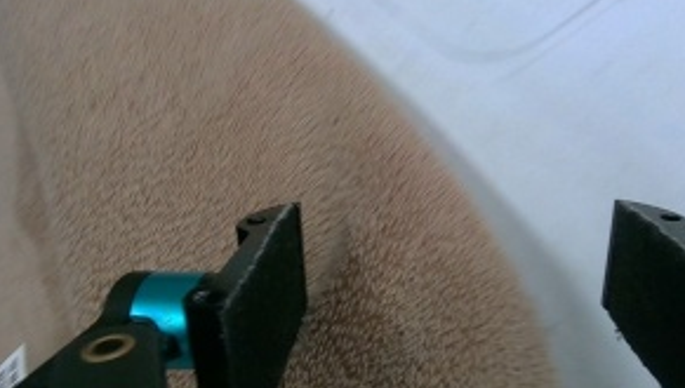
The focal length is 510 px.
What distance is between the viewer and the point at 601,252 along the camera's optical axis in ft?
0.396

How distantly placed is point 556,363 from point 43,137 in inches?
7.16

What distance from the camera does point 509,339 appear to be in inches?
3.82

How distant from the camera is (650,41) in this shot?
0.466 ft

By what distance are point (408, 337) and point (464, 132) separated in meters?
0.073

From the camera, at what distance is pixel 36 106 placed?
20.0 cm

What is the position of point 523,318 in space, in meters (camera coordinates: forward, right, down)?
(0.105, 0.039, 0.027)

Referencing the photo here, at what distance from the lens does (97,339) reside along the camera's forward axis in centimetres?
7.0

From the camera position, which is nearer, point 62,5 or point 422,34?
point 422,34

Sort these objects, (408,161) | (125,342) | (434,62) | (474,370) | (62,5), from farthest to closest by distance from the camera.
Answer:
(62,5) → (434,62) → (408,161) → (474,370) → (125,342)

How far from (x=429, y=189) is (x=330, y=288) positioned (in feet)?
0.116

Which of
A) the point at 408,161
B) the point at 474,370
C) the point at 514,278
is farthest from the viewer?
the point at 408,161

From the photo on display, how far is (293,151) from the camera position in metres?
0.153

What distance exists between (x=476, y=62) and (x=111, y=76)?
0.421 feet

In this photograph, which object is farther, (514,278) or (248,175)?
(248,175)

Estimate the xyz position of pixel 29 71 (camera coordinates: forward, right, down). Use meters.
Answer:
(0.210, -0.117, -0.046)

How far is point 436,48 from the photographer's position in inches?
6.88

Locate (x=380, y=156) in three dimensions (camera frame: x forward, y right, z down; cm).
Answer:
(14.1, 1.1, -1.0)

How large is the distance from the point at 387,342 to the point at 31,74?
7.04 inches

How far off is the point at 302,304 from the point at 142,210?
0.267 feet

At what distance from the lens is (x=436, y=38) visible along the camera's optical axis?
0.177m

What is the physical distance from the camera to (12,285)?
0.674ft

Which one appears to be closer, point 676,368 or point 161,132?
point 676,368
